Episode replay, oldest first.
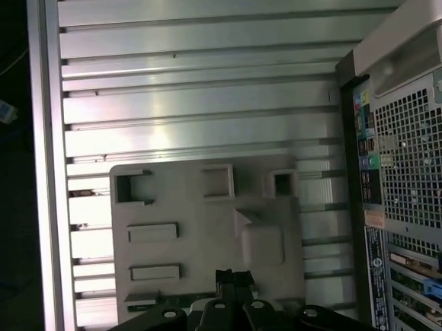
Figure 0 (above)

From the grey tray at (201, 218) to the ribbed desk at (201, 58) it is 0.192 m.
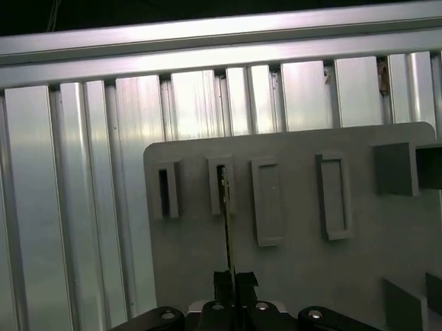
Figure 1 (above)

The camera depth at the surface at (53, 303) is 0.213 m.
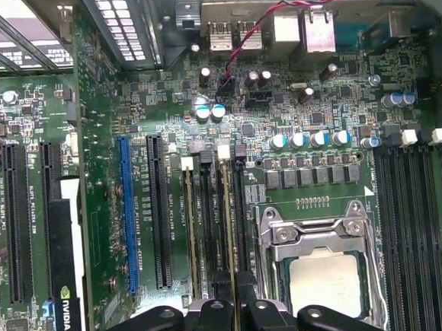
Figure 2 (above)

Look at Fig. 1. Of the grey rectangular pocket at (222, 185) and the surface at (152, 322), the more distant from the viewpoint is the grey rectangular pocket at (222, 185).
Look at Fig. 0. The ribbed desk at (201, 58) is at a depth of 0.365 m.
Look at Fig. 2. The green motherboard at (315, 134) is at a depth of 0.187 m.
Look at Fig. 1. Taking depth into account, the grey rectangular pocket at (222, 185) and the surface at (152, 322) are 0.102 m apart.
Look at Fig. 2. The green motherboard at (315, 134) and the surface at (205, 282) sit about 0.111 m from each other.
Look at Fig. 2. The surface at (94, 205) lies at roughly 0.121 m from the camera.
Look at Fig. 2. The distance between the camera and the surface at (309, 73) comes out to 0.197 m.
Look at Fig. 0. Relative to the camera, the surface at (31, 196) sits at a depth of 1.129 m.
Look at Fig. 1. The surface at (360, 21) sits 0.221 m from the camera.
